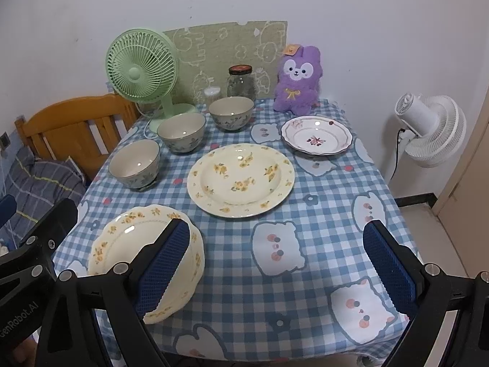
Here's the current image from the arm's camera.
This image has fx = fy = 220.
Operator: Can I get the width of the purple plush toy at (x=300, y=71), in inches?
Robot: Approximately 4.9 inches
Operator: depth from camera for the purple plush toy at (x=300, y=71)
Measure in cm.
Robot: Approximately 61.8 centimeters
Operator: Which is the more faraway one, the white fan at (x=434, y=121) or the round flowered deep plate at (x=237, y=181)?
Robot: The white fan
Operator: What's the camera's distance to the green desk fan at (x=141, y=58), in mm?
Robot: Approximately 418 millimeters
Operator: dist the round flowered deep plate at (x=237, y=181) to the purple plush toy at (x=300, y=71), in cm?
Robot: Approximately 37.9 centimeters
